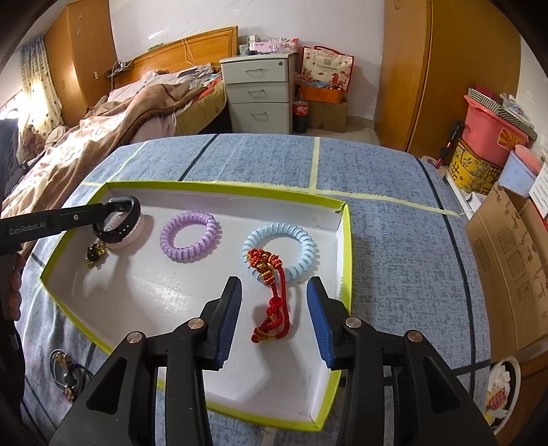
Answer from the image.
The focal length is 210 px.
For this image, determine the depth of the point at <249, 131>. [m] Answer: 1.257 metres.
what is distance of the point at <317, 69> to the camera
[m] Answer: Looks like 1.072 metres.
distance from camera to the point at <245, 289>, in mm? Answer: 142 millimetres.
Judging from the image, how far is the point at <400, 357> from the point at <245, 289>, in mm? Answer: ~107 millimetres
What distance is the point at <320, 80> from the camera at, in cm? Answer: It's roughly 113.0 centimetres from the lens.
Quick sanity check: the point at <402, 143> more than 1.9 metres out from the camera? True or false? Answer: False
